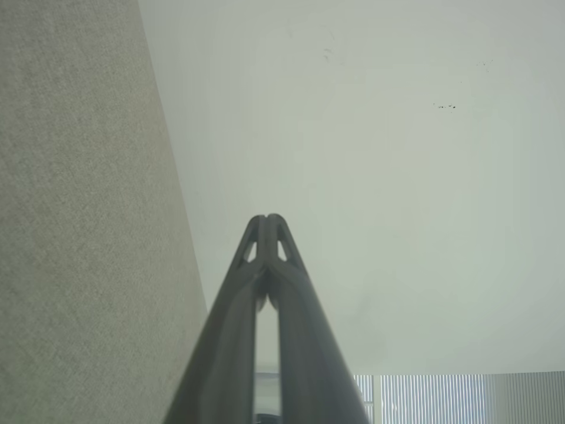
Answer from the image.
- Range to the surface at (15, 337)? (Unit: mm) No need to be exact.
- 147 mm
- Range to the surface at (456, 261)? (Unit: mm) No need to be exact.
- 855 mm
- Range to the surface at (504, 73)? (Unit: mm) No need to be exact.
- 540 mm
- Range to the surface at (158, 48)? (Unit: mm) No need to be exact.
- 499 mm
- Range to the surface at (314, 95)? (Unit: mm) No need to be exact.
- 560 mm
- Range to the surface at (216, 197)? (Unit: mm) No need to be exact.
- 700 mm
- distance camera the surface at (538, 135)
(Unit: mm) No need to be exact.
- 618 mm
